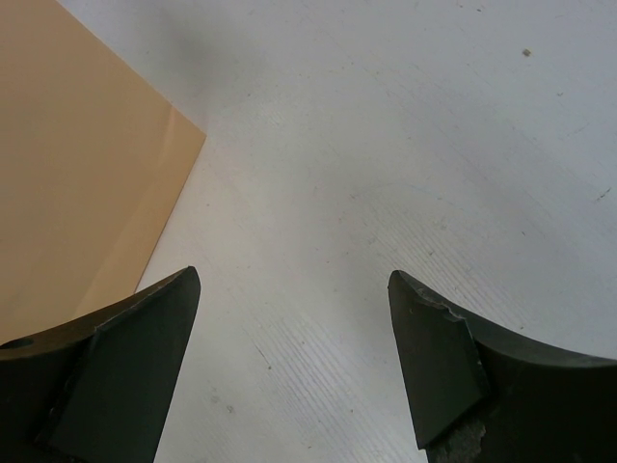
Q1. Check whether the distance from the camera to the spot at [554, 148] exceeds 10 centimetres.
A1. Yes.

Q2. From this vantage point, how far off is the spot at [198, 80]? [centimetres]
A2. About 37.2 centimetres.

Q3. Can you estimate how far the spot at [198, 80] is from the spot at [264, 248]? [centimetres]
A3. About 18.5 centimetres.

